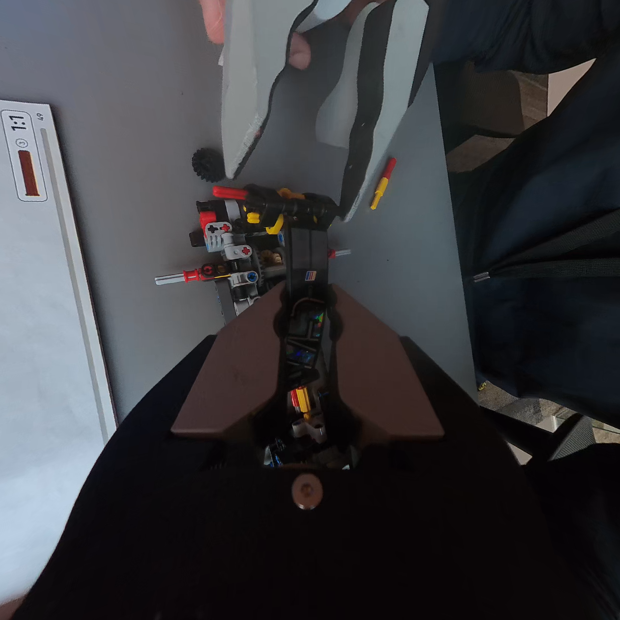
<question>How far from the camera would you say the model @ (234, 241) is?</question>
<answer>around 0.149 m</answer>
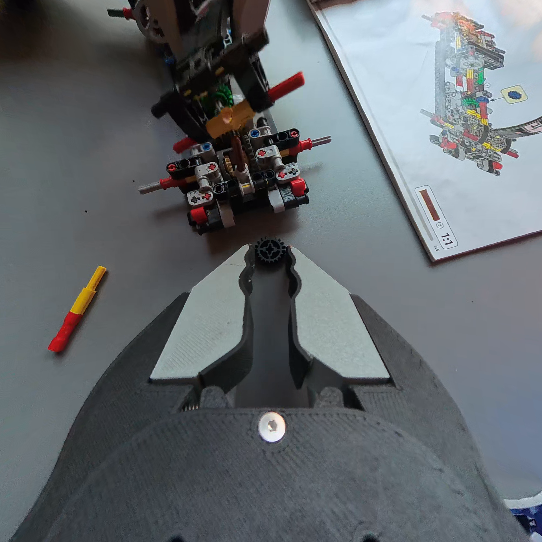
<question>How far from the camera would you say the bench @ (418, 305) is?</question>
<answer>around 0.144 m</answer>
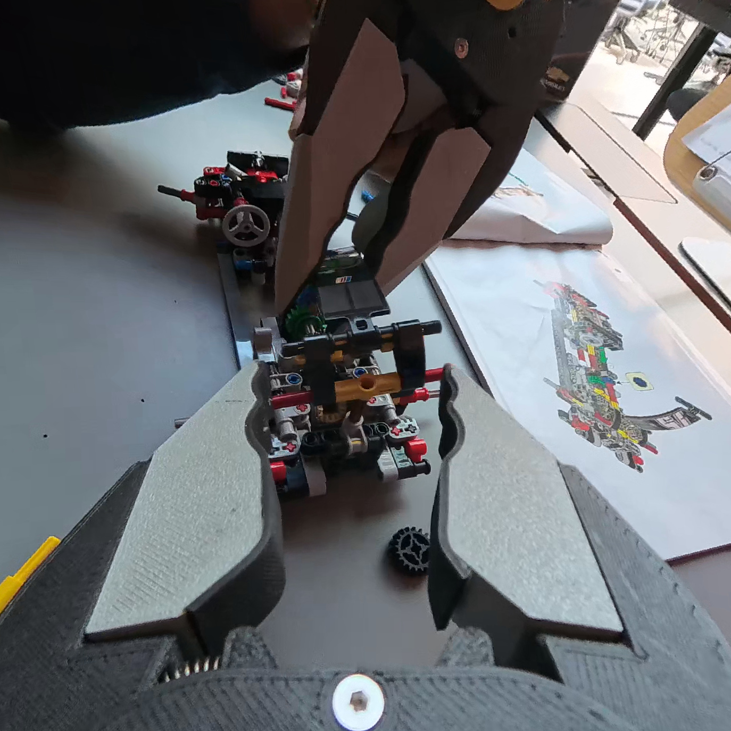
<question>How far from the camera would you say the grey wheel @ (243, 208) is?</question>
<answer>around 0.254 m</answer>
